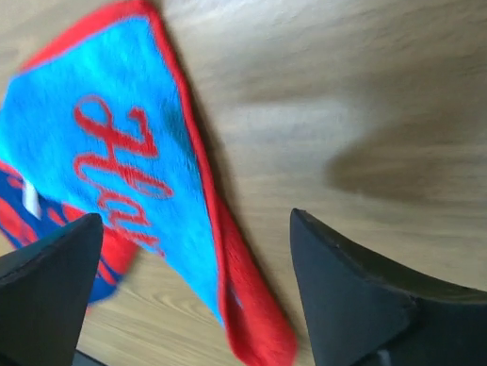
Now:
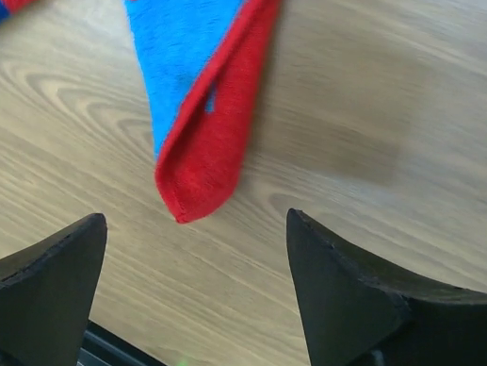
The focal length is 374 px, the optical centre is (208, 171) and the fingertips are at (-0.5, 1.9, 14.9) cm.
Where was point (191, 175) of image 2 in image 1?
[259, 350]
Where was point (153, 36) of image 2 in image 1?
[187, 271]
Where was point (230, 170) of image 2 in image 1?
[279, 341]
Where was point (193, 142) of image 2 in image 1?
[244, 327]
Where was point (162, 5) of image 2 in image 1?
[180, 253]
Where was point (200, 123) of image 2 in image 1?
[239, 314]
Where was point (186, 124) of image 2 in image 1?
[227, 317]
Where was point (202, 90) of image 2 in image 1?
[223, 294]
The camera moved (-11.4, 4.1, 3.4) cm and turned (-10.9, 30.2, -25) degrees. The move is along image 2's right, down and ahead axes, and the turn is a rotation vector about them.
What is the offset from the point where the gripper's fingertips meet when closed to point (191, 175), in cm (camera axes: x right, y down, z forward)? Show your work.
Match in image 1: (259, 350)
Lens distortion: small
With the camera's turn undone = (259, 350) rotated by (10.9, -30.2, 25) degrees = (-9, 246)
Parallax in x = -9 - 191 = -200 px
Pixels from centre = -9 - 208 = -217 px
Depth = (focal length · move right - pixels from centre · move ahead) / parallax = (374 · (-11.4) - (-217) · 3.4) / (-200) = (-4263.6 - (-737.8)) / (-200) = -3525.8 / (-200) = 17.6 cm
Right of the camera = (x - centre x) · depth / focal length = (191 - 208) · 17.6 / 374 = -0.8 cm
Down from the camera = (y - centre y) · depth / focal length = (175 - 171) · 17.6 / 374 = 0.2 cm
From the fingertips = (right, down, depth) - fingertips = (-0.8, 0.2, 17.6) - (-0.5, 1.9, 14.9) = (-0.3, -1.7, 2.7) cm
Would closing now pinch that exact spot? no
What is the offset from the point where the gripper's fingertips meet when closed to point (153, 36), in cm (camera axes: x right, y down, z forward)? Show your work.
Match in image 1: (187, 271)
Lens distortion: small
With the camera's turn undone = (187, 271) rotated by (10.9, -30.2, 25) degrees = (-63, 141)
Parallax in x = -63 - 153 = -216 px
Pixels from centre = -63 - 208 = -271 px
Depth = (focal length · move right - pixels from centre · move ahead) / parallax = (374 · (-11.4) - (-271) · 3.4) / (-216) = (-4263.6 - (-921.4)) / (-216) = -3342.2 / (-216) = 15.5 cm
Right of the camera = (x - centre x) · depth / focal length = (153 - 208) · 15.5 / 374 = -2.3 cm
Down from the camera = (y - centre y) · depth / focal length = (36 - 171) · 15.5 / 374 = -5.6 cm
From the fingertips = (right, down, depth) - fingertips = (-2.3, -5.6, 15.5) - (-0.5, 1.9, 14.9) = (-1.8, -7.5, 0.6) cm
Would closing now pinch that exact spot? no
